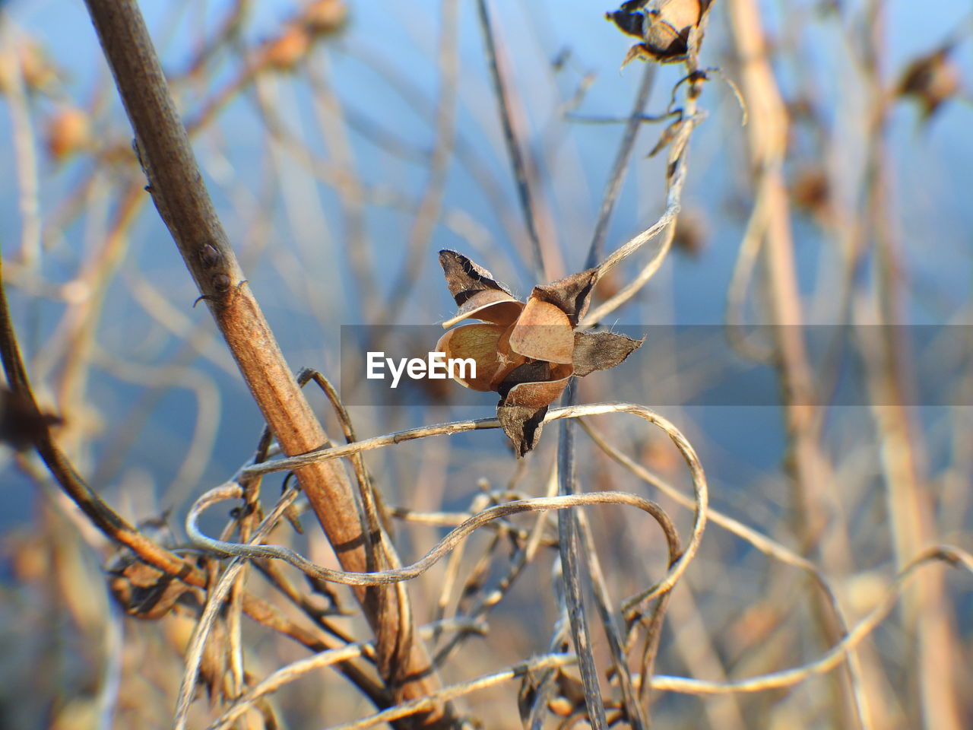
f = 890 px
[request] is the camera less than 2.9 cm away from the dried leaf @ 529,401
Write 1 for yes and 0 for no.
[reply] 0
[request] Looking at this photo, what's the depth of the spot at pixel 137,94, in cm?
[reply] 5.3 cm
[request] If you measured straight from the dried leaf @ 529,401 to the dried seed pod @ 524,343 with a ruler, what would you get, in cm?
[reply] 0.4 cm
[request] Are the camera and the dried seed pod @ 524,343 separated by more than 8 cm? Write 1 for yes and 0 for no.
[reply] 0
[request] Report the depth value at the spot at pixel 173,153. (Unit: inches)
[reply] 2.2 in
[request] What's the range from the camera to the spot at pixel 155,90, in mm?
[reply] 54 mm
